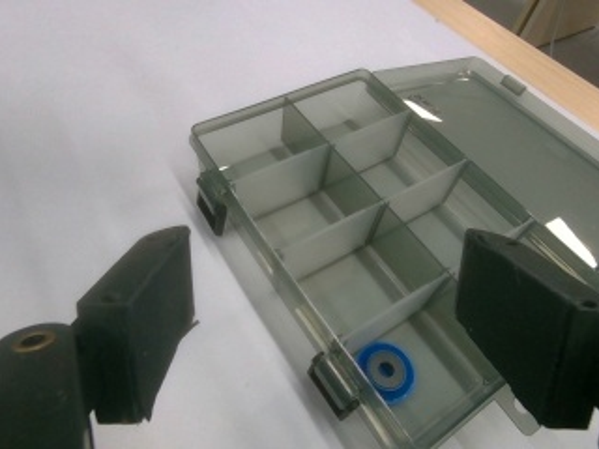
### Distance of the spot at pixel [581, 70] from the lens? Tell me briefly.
158.0 cm or so.

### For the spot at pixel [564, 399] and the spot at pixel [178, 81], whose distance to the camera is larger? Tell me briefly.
The spot at pixel [178, 81] is further away.

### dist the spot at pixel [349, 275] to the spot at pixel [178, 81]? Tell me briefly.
My estimate is 20.5 cm.

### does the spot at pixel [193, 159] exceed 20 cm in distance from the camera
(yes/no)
yes

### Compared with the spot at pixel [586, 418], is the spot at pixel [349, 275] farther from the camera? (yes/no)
yes

